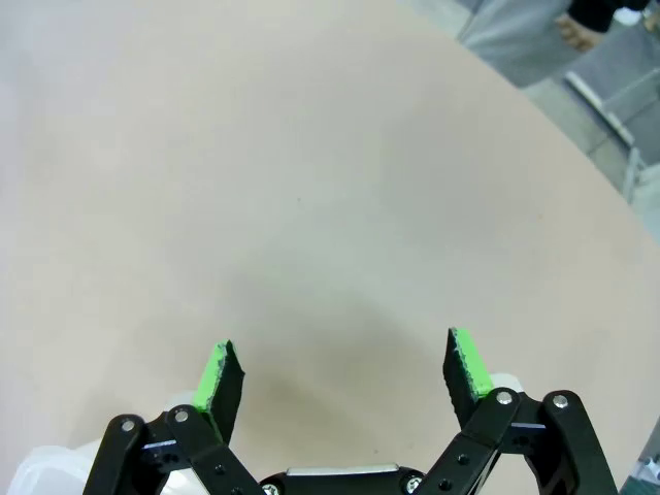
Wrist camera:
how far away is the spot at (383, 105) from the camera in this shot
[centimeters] The camera is 26.7 centimeters from the spot at (383, 105).
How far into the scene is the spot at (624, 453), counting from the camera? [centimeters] 26.8 centimeters, roughly.
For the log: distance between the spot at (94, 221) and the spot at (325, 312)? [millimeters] Approximately 178 millimeters.
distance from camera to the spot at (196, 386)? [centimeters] It's roughly 22.9 centimeters from the lens.
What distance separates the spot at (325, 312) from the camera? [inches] I'd say 9.7 inches.
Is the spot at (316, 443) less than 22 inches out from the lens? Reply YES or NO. YES.
